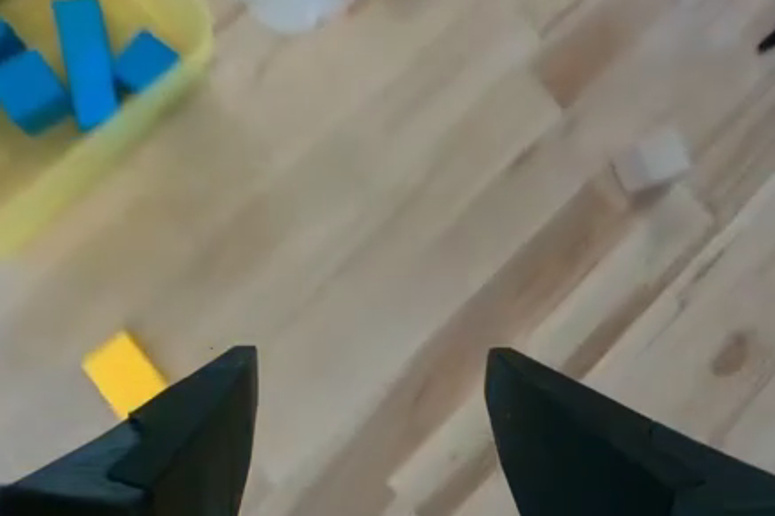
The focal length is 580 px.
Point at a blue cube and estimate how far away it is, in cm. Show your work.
Position in the image: (25, 84)
Edge pixels: (4, 108), (56, 75)
Size in pixels = sqrt((56 - 4)^2 + (108 - 75)^2) = 62 px
Physical size: about 3.2 cm
Distance = focal length * physical size / size in pixels = 580 * 3.2 / 62 = 29.9 cm
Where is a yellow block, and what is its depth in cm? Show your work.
Position in the image: (126, 378)
Edge pixels: (99, 392), (146, 357)
Size in pixels = sqrt((146 - 99)^2 + (392 - 357)^2) = 59 px
Physical size: about 3.1 cm
Distance = focal length * physical size / size in pixels = 580 * 3.1 / 59 = 30.5 cm
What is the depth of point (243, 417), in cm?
9.2
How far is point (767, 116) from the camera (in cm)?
39.3
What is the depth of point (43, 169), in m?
0.33
